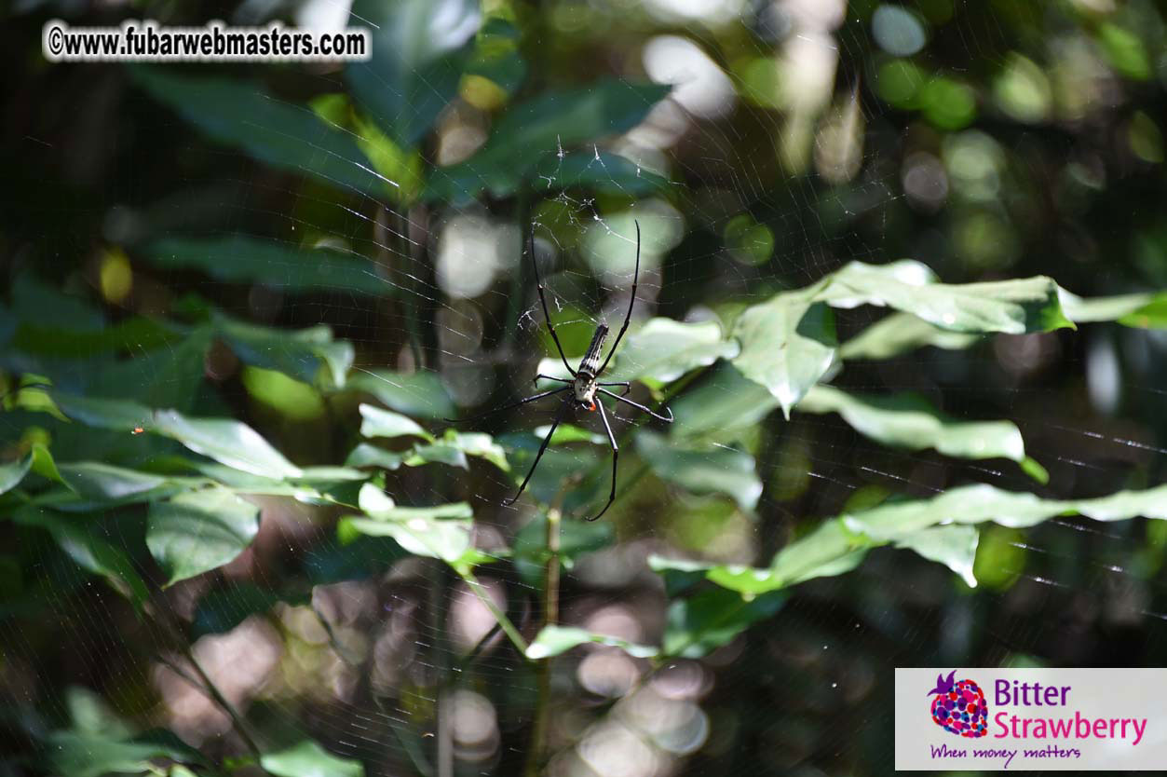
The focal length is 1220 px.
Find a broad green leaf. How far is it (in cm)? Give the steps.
Position in the image: (184, 430)
Endpoints: (51, 393), (299, 468)
Size in the image = sqrt((299 - 51)^2 + (468 - 393)^2) = 259 px
True size ≈ 14.0 cm
Distance = focal length * true size / size in the image = 1220 * 14.0 / 259 = 65.9 cm
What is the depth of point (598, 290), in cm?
96.8
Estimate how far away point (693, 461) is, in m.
0.756
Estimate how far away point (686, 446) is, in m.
0.758
